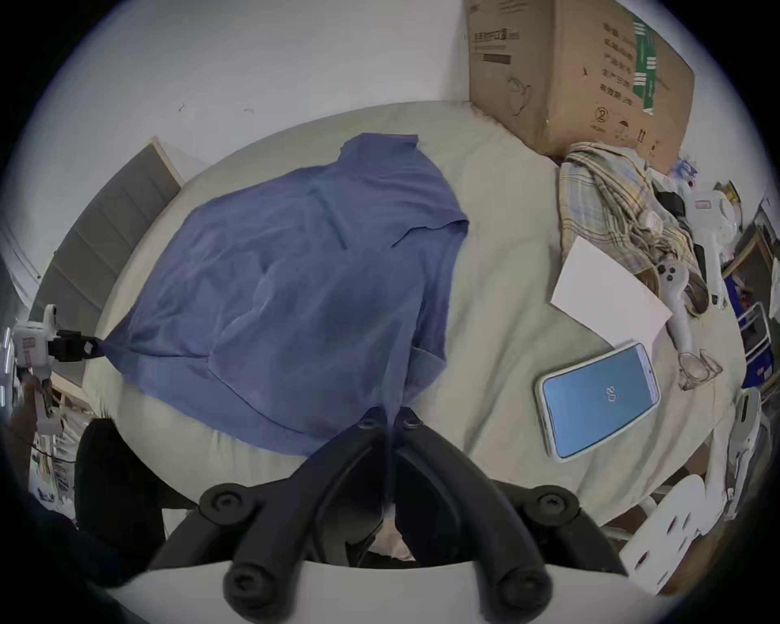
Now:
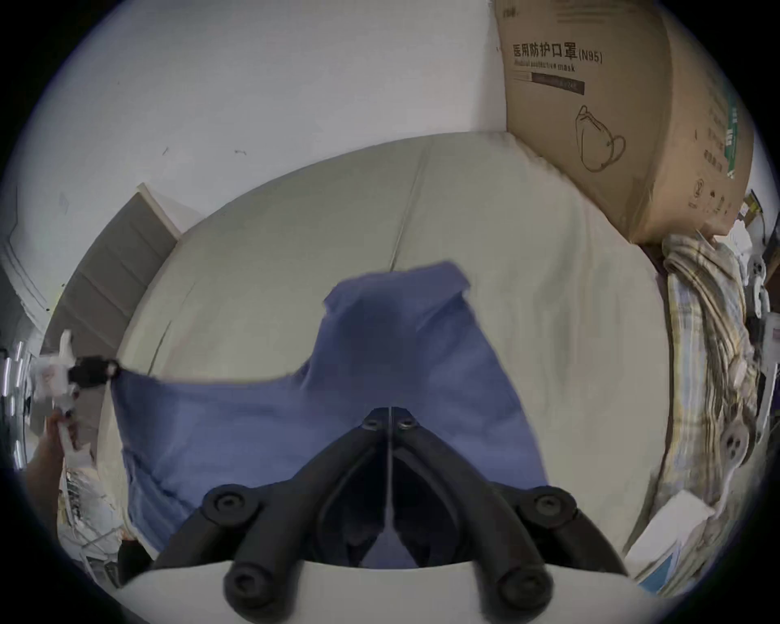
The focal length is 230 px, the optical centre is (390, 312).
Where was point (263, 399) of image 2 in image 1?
[267, 218]
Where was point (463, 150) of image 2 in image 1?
[425, 110]
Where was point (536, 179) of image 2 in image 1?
[472, 123]
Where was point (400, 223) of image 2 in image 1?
hidden
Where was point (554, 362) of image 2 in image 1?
[449, 182]
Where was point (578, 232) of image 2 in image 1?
[489, 143]
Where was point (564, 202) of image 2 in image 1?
[486, 133]
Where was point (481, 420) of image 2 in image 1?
[398, 199]
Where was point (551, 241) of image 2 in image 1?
[464, 145]
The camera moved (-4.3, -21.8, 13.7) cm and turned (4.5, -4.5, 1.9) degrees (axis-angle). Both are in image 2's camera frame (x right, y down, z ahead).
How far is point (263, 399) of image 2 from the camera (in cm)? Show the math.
Match in image 1: (267, 218)
Lens distortion: too large to triangulate
Depth ≈ 21.6 cm
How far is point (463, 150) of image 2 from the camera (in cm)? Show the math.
Match in image 1: (425, 110)
Lens distortion: too large to triangulate
Depth ≈ 46.3 cm
